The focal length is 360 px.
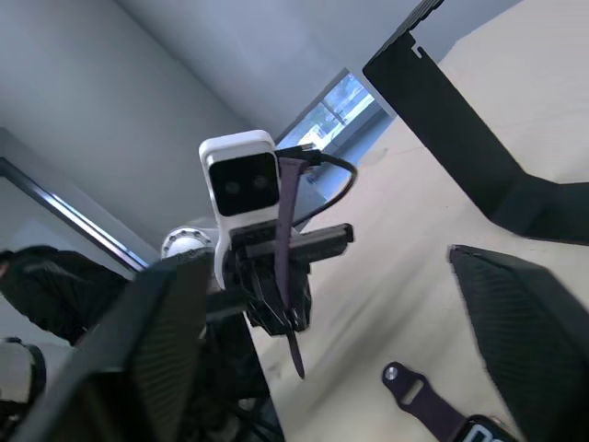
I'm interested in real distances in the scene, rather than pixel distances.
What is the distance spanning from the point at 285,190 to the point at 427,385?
17.6 centimetres

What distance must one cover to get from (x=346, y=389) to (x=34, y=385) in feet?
0.83

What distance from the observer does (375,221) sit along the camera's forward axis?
502 millimetres

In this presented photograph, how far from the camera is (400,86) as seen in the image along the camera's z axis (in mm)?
238

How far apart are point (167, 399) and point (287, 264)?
135mm

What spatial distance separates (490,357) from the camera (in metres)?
0.08

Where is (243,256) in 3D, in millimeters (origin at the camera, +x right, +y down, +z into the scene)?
(-30, 21, 213)

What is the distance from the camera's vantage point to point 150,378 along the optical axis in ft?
0.21

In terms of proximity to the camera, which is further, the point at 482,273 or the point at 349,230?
the point at 349,230

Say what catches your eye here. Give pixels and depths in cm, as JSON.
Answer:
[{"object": "stand", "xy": [465, 148], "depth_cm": 26.0}]

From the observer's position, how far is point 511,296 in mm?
74

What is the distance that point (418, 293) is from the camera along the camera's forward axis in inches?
12.73

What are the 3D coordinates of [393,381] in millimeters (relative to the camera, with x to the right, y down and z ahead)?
(73, 119, 267)

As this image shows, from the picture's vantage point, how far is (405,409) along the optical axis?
9.63 inches

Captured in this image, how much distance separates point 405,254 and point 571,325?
331 mm

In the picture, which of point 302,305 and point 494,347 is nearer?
point 494,347

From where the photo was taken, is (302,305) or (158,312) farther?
(302,305)

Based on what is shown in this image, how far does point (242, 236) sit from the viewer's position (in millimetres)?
223
